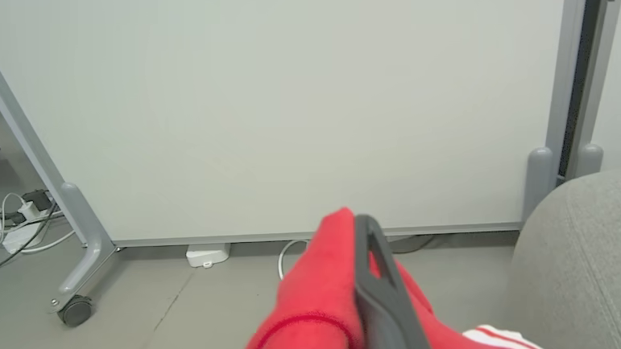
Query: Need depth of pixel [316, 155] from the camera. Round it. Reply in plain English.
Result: I'd estimate 29 inches.
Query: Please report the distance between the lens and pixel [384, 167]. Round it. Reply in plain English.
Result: It's 28 inches away.
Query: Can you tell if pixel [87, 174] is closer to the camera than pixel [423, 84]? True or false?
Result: false
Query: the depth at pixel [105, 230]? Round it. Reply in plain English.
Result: I'd estimate 38 inches.
